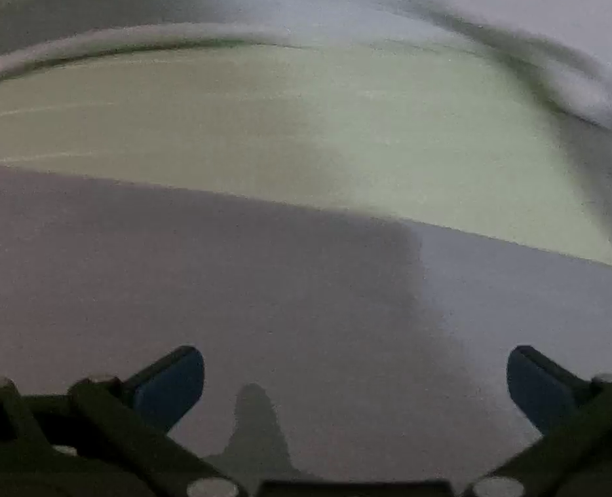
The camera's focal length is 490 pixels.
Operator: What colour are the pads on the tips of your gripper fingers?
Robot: The pads on your gripper's fingertips are dark blue.
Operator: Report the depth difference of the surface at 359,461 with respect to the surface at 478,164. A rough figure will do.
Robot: Close to -119 mm.
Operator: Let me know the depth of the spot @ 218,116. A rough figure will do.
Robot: Around 273 mm.
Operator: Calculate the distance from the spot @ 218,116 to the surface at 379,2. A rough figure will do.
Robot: About 199 mm.
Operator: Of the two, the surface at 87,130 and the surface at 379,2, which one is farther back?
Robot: The farther one is the surface at 379,2.
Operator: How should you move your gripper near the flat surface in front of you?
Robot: Approach it slowly and gently so your fingers don't knock or scrape the surface.
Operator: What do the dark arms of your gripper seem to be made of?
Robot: They look like they are made of a hard material such as plastic or coated metal.
